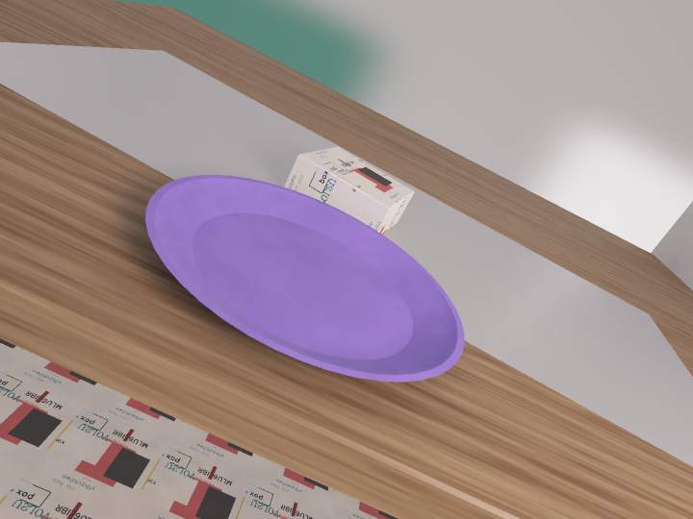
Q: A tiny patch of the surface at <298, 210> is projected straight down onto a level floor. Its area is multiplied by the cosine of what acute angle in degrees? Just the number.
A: 26
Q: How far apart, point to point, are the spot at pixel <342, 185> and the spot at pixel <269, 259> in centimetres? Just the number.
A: 12
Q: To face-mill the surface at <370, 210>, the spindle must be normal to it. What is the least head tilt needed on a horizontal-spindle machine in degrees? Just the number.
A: 0
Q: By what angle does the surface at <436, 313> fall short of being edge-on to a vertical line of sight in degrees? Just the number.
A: 62
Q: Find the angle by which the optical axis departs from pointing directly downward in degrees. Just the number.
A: 66
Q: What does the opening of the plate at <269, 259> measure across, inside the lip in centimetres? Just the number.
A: 20
